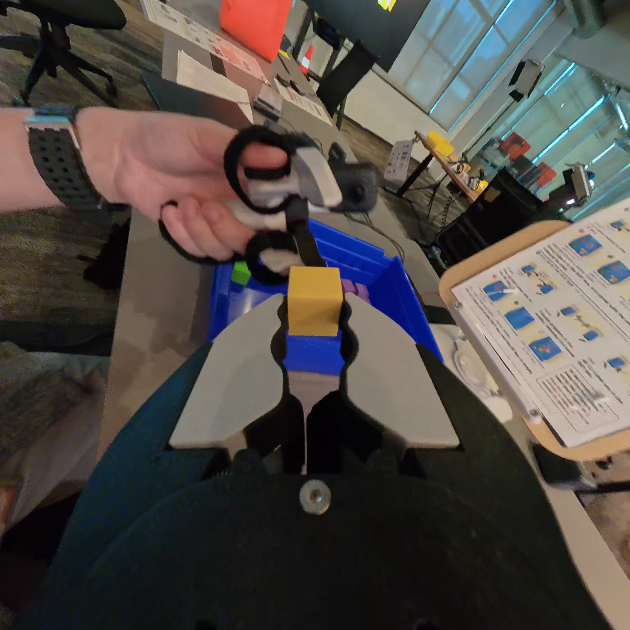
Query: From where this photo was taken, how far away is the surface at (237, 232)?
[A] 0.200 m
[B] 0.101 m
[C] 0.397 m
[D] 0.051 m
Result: [A] 0.200 m
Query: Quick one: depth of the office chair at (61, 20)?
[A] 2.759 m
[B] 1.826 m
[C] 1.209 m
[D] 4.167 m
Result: [C] 1.209 m
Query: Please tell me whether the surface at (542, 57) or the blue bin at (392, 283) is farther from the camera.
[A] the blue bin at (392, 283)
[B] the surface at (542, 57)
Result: [B] the surface at (542, 57)
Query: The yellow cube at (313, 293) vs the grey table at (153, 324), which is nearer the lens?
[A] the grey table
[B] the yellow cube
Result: [B] the yellow cube
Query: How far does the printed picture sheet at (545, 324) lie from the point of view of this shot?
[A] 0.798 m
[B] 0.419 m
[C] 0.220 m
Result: [B] 0.419 m
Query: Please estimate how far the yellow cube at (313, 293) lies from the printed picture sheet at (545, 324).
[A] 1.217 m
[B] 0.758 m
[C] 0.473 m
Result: [C] 0.473 m
